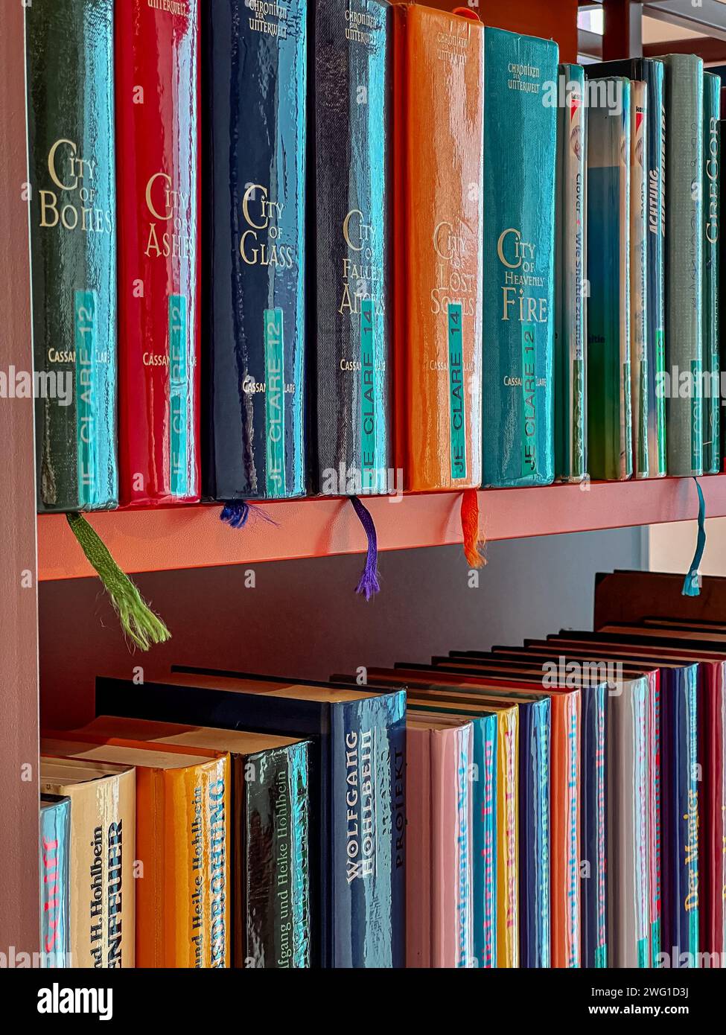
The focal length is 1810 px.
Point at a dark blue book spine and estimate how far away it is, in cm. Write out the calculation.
Location: (680, 814)
Endpoints: (680, 669), (680, 965)
Size in the image = 965 - 669 = 296 px
Real size ~ 17.5 cm
Depth = focal length * real size / size in the image = 1810 * 17.5 / 296 = 107.0 cm
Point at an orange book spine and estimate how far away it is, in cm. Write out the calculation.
Location: (183, 865)
Endpoints: (182, 965), (185, 766)
Size in the image = sqrt((185 - 182)**2 + (965 - 766)**2) = 199 px
Real size ~ 8.6 cm
Depth = focal length * real size / size in the image = 1810 * 8.6 / 199 = 78.2 cm
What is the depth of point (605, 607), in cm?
129.2
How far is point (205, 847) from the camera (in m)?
0.79
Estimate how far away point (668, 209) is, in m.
1.01
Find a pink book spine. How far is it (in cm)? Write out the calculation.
Location: (452, 846)
Endpoints: (452, 730), (452, 966)
Size in the image = 966 - 730 = 236 px
Real size ~ 11.6 cm
Depth = focal length * real size / size in the image = 1810 * 11.6 / 236 = 89.0 cm
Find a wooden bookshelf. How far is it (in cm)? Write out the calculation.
Location: (349, 537)
Endpoints: (39, 548), (722, 496)
Size in the image = sqrt((722 - 39)**2 + (548 - 496)**2) = 685 px
Real size ~ 31.1 cm
Depth = focal length * real size / size in the image = 1810 * 31.1 / 685 = 82.2 cm
